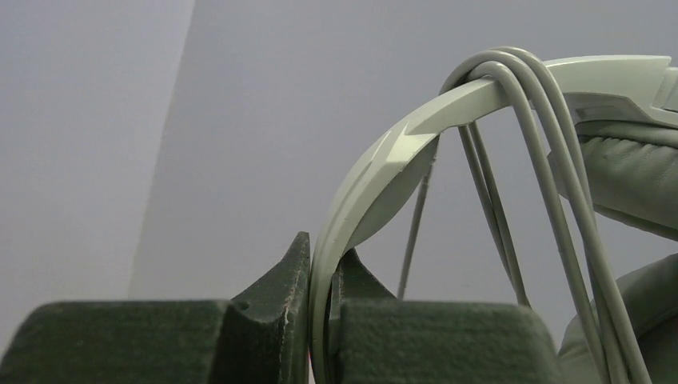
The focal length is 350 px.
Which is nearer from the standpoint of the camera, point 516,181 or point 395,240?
point 516,181

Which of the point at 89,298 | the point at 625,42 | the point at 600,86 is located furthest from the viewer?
the point at 89,298

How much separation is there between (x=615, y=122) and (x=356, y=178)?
7.9cm

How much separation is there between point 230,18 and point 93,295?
1.637ft

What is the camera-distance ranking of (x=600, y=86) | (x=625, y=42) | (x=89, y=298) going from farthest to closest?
(x=89, y=298) > (x=625, y=42) > (x=600, y=86)

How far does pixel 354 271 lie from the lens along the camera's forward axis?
9.8 cm

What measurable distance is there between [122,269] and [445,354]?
73.4 centimetres

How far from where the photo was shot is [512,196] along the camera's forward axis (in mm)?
546

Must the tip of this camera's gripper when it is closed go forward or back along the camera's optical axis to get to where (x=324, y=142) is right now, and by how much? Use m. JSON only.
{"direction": "forward", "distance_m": 0.408}

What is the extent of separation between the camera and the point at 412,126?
0.330 ft

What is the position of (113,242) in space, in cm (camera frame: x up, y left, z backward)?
(-7.6, 37.4, -56.0)

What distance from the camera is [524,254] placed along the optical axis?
0.571m

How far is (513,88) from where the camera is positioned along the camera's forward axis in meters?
0.096

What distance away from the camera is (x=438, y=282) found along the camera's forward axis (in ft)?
1.994

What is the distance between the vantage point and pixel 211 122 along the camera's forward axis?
567 millimetres

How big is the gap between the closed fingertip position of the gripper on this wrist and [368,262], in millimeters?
476

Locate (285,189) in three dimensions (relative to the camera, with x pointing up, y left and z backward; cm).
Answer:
(1.2, 9.7, -59.0)

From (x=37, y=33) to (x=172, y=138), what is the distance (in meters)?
0.273

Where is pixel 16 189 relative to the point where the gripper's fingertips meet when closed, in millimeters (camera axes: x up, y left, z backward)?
(26, 330, -205)

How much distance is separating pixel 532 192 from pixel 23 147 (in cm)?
64.9

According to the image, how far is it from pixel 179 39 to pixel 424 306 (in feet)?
1.997

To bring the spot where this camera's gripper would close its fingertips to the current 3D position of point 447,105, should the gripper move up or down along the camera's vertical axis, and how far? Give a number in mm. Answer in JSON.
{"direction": "up", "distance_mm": 45}

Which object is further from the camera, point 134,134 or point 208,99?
point 208,99

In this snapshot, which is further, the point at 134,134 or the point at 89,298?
the point at 89,298

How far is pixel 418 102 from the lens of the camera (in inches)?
20.38

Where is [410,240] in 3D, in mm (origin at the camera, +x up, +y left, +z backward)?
(-75, -115, -584)

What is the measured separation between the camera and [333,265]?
9.8 centimetres
